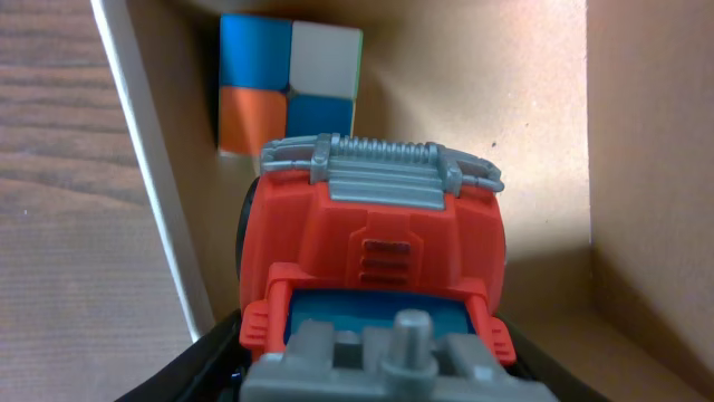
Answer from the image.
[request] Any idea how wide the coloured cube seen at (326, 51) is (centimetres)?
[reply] 2.5 centimetres
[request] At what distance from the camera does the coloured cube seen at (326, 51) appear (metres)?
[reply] 0.130 metres
